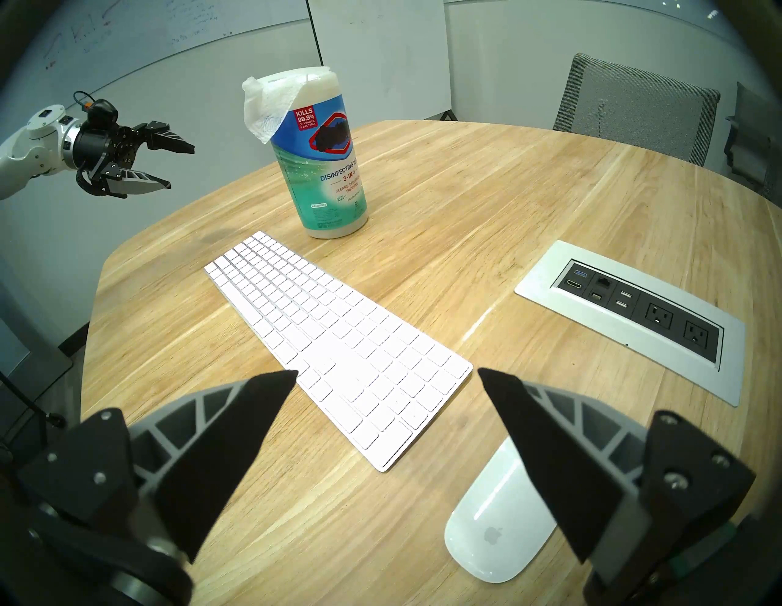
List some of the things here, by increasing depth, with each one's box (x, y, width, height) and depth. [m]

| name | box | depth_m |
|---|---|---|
| white computer mouse | [444, 436, 112, 147] | 0.162 |
| white keyboard | [205, 232, 267, 239] | 0.258 |
| disinfecting wipes canister | [243, 67, 124, 171] | 0.327 |
| whiteboard | [309, 0, 142, 128] | 1.885 |

